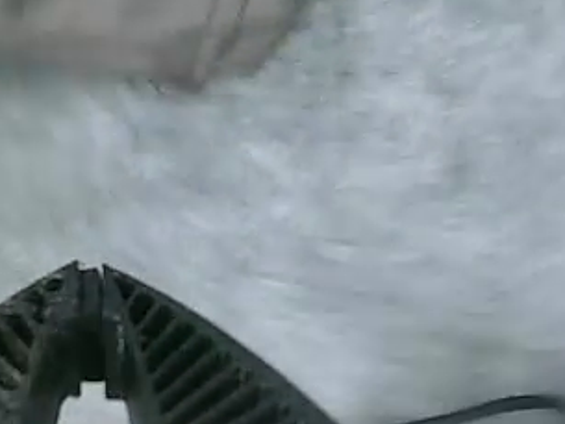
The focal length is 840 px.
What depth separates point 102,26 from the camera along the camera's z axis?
0.681 ft

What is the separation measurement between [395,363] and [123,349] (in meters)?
0.14

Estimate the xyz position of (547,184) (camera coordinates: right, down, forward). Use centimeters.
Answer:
(6.7, -0.7, 22.8)

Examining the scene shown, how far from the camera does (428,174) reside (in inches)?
8.93

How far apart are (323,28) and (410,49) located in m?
0.02

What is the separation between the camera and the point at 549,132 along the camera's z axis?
0.22m

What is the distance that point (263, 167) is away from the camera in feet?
0.74

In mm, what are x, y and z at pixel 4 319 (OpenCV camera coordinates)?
(-39, 15, 114)

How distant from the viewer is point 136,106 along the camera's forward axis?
21.9cm

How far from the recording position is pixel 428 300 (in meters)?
0.24

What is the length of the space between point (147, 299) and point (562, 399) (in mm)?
160

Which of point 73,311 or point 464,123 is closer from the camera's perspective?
point 73,311

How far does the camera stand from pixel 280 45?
214 mm

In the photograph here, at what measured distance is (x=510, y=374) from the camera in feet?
0.81

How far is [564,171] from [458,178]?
26mm

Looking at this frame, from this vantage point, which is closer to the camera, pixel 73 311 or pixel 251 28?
pixel 73 311

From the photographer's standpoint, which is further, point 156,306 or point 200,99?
point 200,99
